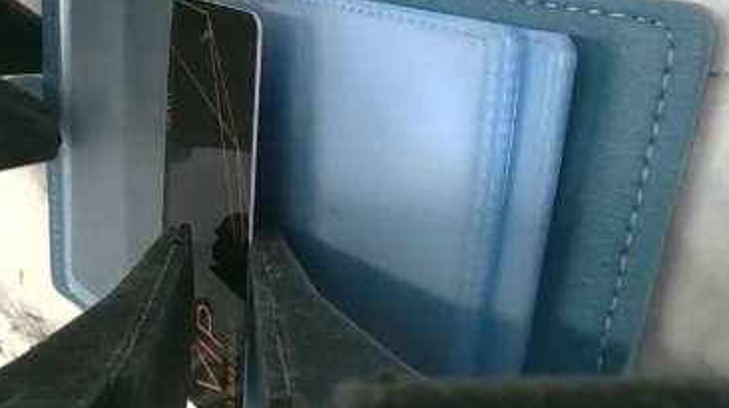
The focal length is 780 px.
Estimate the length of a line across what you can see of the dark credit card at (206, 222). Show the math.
Actual span ≈ 8.1 cm
Edge pixels: (198, 407), (217, 5)
Span in the image = √((217 - 198)² + (407 - 5)²) = 402 px
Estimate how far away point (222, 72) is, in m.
0.141
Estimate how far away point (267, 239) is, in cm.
13.9
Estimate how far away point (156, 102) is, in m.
0.164
